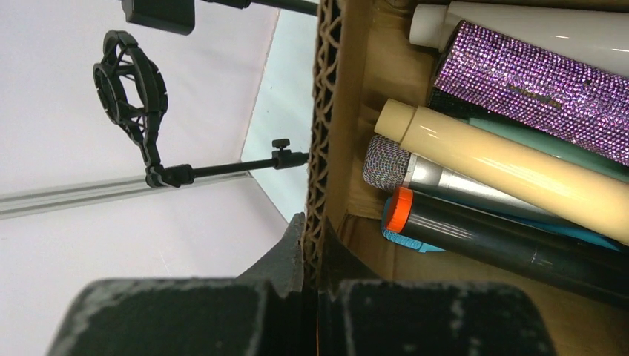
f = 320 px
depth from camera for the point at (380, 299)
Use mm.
Roughly 33 mm.
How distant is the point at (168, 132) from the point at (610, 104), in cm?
That's roughly 65.4 cm.
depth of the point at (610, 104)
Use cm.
Around 16.2 cm.
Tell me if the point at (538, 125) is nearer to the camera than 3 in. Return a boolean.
false
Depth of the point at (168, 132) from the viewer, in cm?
63.6 cm or so.
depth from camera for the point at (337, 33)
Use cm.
The point at (337, 33) sits about 8.5 cm away.
